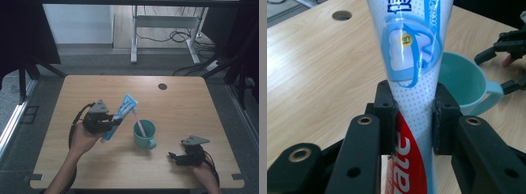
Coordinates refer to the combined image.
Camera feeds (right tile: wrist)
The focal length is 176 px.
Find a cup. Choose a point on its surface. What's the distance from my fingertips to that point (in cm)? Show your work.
Where the fingertips would meet: pixel (413, 100), depth ~ 11.2 cm
Cup: pixel (465, 86), depth ~ 23.1 cm
Forward = object depth - fingertip depth = 23.1 - 11.2 = 11.9 cm
Right of the fingertips ~ 7.9 cm
Down from the fingertips ~ -1.6 cm
Distance = sqrt(forward**2 + right**2 + down**2) = sqrt(11.9**2 + 7.9**2 + (-1.6)**2) = 14.4 cm
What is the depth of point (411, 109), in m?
0.09
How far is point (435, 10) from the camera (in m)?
0.08
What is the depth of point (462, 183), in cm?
7.1
